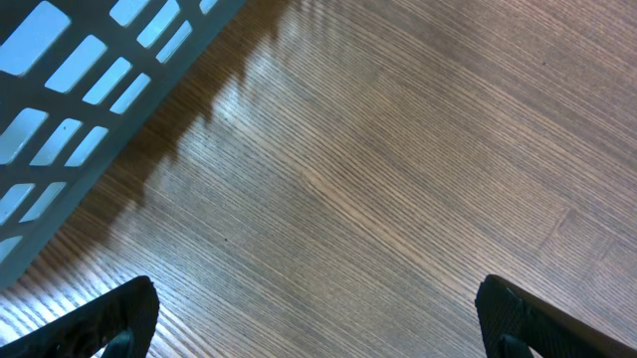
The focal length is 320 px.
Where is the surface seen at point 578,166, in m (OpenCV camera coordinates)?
(0.183, -0.010, 0.226)

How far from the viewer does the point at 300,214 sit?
222 mm

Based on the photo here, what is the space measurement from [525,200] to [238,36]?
0.234 m

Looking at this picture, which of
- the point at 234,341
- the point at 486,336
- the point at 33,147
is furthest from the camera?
the point at 234,341

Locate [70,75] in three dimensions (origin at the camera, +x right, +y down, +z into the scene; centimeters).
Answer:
(-10.1, -4.2, 12.9)

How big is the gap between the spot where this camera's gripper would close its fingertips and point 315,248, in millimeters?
126

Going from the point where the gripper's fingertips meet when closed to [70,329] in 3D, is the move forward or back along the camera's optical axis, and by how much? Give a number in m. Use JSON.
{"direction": "back", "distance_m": 0.031}

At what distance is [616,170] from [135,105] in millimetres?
323

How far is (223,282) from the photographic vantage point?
21.8cm

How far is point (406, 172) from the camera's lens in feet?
0.738

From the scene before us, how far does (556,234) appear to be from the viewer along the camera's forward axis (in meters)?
0.222

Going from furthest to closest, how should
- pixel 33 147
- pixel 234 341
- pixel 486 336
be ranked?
pixel 234 341
pixel 33 147
pixel 486 336

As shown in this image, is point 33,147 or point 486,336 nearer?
point 486,336

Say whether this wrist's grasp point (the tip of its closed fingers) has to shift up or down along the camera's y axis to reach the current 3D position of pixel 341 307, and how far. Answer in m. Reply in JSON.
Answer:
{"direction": "down", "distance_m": 0.053}

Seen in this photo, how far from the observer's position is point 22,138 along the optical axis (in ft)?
0.428

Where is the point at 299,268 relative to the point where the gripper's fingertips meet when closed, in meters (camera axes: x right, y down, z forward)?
(-0.014, 0.026, 0.124)

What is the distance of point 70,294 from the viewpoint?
0.217 metres

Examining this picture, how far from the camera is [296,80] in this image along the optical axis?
0.752 ft

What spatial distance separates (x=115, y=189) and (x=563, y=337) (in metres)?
0.249

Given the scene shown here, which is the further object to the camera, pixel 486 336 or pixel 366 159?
pixel 366 159

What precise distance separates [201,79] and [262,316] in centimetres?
17.0

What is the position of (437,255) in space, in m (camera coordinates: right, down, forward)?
(0.080, 0.051, 0.221)

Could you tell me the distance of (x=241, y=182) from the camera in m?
0.224

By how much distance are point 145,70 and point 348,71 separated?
12.9 centimetres

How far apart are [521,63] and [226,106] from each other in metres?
0.214

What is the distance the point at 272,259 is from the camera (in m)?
0.220

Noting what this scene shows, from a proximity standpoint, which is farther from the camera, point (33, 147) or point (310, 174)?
point (310, 174)
